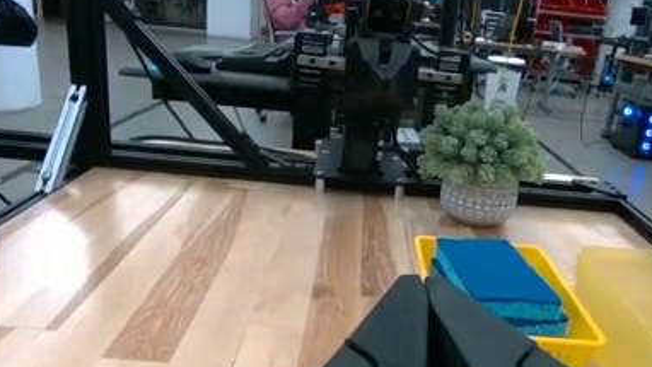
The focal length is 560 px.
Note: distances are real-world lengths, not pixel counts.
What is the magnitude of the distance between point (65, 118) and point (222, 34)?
436.8 centimetres

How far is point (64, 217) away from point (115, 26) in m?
0.287

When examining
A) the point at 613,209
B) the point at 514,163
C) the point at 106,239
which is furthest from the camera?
the point at 613,209

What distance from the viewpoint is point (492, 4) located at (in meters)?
4.621

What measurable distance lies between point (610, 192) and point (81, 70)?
75.1 centimetres

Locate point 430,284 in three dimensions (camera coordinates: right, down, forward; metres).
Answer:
(0.019, 0.018, 0.099)

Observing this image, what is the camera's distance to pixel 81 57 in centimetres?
74.2

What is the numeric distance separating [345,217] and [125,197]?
263mm

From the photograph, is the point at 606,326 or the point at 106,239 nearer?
the point at 606,326

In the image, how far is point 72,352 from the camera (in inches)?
15.47

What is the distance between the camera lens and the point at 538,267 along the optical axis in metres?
0.456

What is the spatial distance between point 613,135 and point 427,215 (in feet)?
16.392

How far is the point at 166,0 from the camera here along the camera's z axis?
4800 mm

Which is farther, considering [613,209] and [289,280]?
[613,209]

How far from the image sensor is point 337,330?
439 mm

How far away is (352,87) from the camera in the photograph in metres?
0.564

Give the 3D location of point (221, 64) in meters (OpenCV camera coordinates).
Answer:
(-0.234, -0.268, 1.286)

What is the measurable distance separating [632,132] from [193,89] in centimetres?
506.1

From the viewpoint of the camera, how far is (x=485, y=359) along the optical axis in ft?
0.224

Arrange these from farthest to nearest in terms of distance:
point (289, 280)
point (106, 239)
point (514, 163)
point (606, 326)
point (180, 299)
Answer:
point (514, 163) > point (106, 239) > point (289, 280) > point (180, 299) > point (606, 326)

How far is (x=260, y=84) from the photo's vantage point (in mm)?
1224

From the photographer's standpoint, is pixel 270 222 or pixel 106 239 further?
pixel 270 222

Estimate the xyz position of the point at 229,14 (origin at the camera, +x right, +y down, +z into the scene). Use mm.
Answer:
(-807, -1430, 4846)
